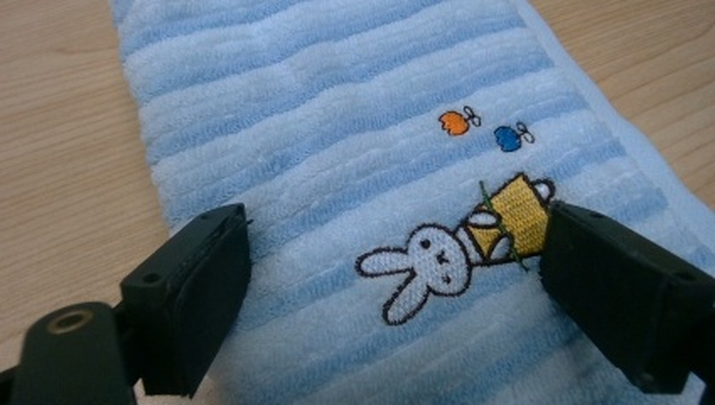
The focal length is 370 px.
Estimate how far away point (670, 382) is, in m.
0.061
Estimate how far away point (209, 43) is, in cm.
11.5
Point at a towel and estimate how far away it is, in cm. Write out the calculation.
Location: (395, 122)
Endpoints: (161, 201), (697, 201)
Span in pixels = 697 − 161 = 536 px
True span ≈ 15.0 cm
Depth = focal length × true span / span in pixels = 370 × 15.0 / 536 = 10.4 cm
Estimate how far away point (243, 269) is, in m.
0.081
